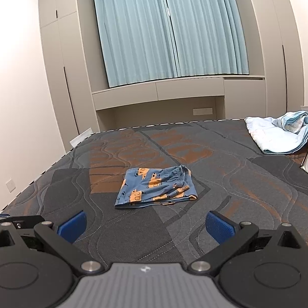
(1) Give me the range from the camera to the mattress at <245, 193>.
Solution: 57 cm.
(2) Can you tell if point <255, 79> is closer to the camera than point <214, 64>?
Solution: Yep.
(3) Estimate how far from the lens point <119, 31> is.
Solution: 199 cm.
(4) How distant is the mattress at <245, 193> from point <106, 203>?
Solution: 49 cm.
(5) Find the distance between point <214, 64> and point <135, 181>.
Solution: 199 cm.
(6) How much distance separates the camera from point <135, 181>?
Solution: 66 cm.
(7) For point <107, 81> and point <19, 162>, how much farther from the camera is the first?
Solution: 87 cm.
